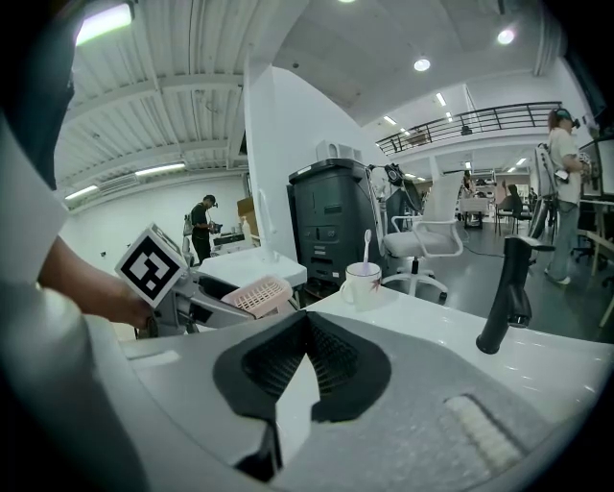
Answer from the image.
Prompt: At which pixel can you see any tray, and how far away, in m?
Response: (256, 296), 0.23 m

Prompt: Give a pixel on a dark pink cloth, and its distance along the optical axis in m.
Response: This photo doesn't show any dark pink cloth.

